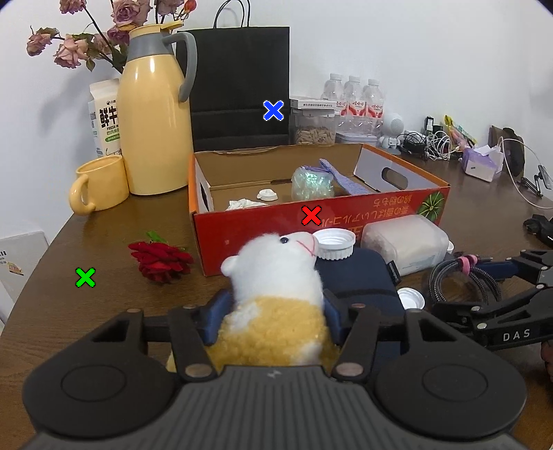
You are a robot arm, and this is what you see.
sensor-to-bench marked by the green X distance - 236 mm
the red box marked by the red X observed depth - 238 mm
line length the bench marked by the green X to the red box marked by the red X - 260 mm
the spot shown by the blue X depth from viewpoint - 535 mm
